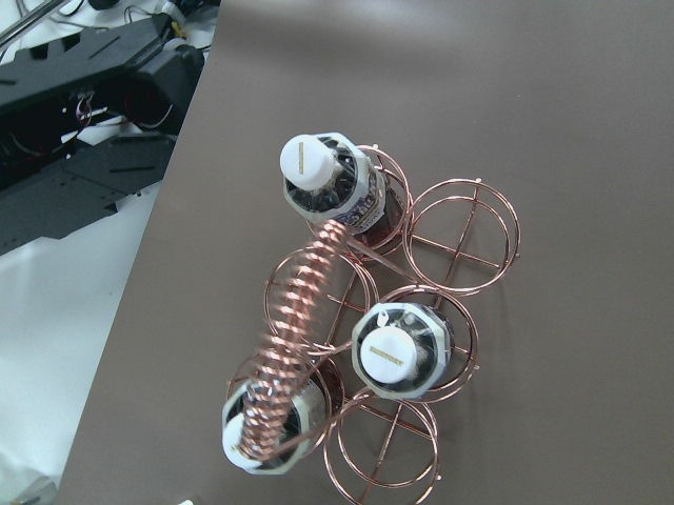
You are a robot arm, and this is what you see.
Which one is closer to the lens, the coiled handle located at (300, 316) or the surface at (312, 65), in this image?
the coiled handle located at (300, 316)
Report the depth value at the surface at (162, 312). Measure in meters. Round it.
around 0.54m
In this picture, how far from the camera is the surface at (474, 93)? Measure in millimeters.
around 499mm
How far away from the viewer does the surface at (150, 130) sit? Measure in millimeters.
around 654mm
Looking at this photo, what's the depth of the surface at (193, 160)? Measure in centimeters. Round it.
around 56cm
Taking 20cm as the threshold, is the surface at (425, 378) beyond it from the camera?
yes
